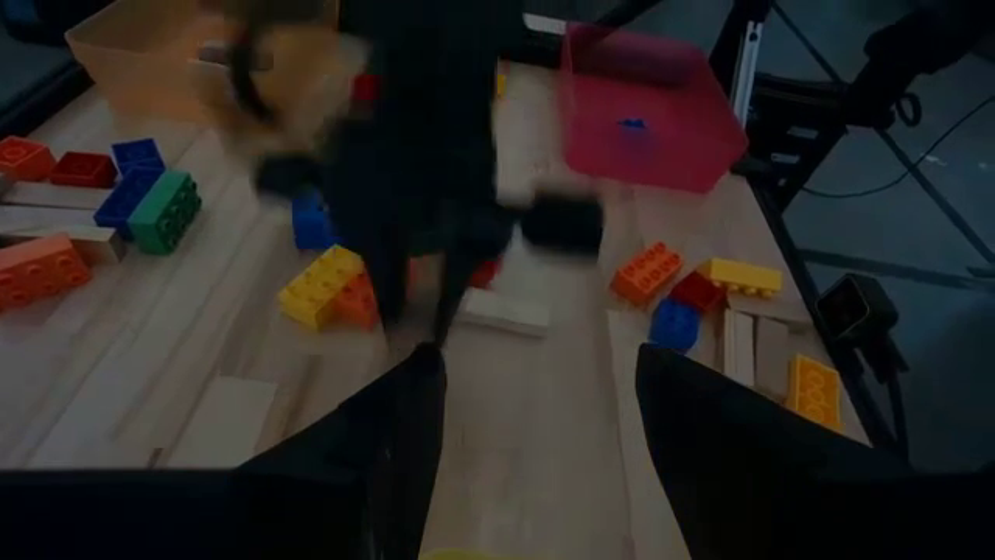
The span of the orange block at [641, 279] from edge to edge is 0.03 meters.
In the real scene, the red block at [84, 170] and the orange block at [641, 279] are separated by 0.46 meters, point to point.
